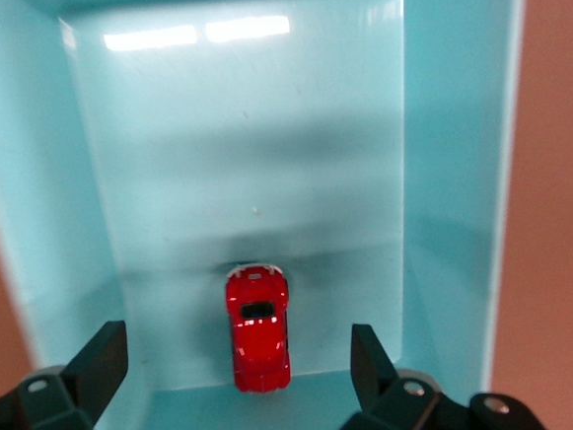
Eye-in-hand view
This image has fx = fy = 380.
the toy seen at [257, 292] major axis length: 96 millimetres
